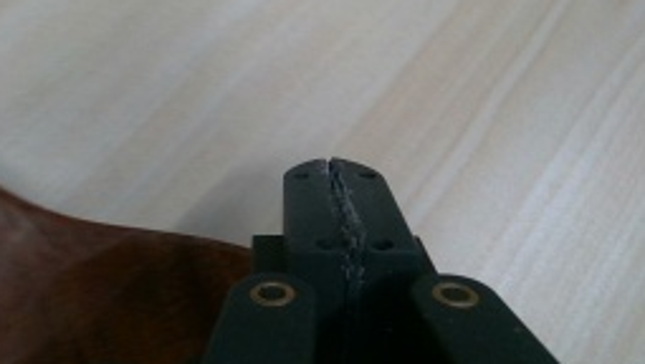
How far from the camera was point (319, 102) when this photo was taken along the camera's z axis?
0.471 feet

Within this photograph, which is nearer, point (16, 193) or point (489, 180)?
point (16, 193)

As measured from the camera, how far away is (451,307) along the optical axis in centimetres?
7.2

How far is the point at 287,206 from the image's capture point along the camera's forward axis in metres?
0.090

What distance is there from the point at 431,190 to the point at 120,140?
79mm

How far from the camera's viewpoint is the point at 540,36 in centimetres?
16.6

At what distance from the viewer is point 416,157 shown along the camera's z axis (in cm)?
14.6

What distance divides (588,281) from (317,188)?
9.0 cm

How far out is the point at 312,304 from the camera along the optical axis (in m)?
0.070

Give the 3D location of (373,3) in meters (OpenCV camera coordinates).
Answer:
(0.014, -0.050, 0.155)

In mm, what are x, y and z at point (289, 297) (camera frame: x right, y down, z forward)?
(-4, 15, 73)

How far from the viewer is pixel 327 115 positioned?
14.3 cm

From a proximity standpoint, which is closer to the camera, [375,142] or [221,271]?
[221,271]

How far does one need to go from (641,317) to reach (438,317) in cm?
10.5

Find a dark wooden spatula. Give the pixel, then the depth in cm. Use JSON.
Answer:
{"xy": [16, 274], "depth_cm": 9.2}

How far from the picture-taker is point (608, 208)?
15.5 cm

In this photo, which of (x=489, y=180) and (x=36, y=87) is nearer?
(x=36, y=87)

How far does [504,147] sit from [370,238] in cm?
8.4
